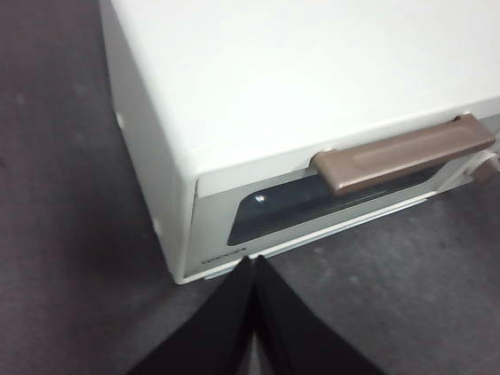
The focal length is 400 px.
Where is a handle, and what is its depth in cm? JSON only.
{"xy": [363, 166], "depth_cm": 24.0}
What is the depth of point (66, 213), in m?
0.390
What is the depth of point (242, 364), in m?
0.097
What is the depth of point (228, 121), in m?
0.220
